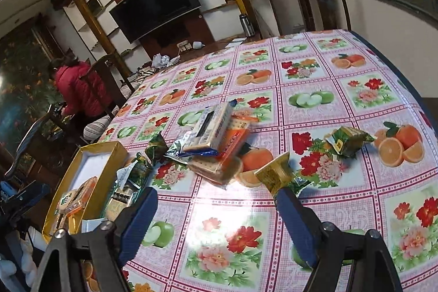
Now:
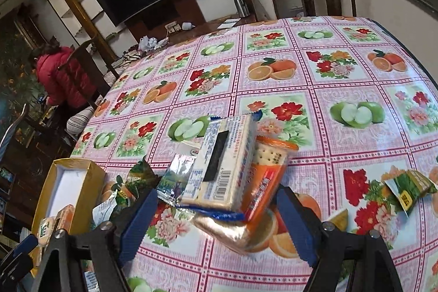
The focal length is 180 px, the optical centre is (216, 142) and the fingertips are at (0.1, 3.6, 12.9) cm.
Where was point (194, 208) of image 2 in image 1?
[189, 152]
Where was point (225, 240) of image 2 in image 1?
[207, 172]
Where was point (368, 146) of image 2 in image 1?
[314, 118]
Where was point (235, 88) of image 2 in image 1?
[226, 90]
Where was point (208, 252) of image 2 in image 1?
[197, 187]
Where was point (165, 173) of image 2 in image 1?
[173, 143]
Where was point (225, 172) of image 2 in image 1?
[208, 130]
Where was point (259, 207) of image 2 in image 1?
[229, 151]
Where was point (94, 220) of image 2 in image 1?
[118, 176]
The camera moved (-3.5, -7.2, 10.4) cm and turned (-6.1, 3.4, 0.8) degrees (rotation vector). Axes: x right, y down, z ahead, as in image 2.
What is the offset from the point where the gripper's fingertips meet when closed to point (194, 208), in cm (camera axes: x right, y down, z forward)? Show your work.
Same point in image 1: (189, 152)
Lens distortion: small
With the camera's turn undone = (189, 152) rotated by (6.1, -3.4, -0.8) degrees = (178, 133)
Disparity in y = 133 - 208 = -75 px
Pixels from centre = 133 - 142 = -9 px
Depth = (focal length * move down - pixels from centre * move ahead) / disparity = (180 * (-7.2) - (-9) * 10.4) / (-75) = (-1296 - (-93.6)) / (-75) = -1202.4 / (-75) = 16.0 cm
Right of the camera ≈ -2.1 cm
Down from the camera ≈ 6.1 cm
From the fingertips = (right, down, depth) - fingertips = (-2.1, 6.1, 16.0) - (0.1, 3.6, 12.9) = (-2.2, 2.5, 3.1) cm
Between the fingers? no
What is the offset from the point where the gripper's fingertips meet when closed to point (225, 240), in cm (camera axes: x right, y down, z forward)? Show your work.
Same point in image 1: (207, 172)
Lens distortion: too large to triangulate
Estimated depth ≈ 14.5 cm
Right of the camera ≈ 0.8 cm
Down from the camera ≈ 8.7 cm
From the fingertips = (right, down, depth) - fingertips = (0.8, 8.7, 14.5) - (0.1, 3.6, 12.9) = (0.7, 5.1, 1.6) cm
Between the fingers? no
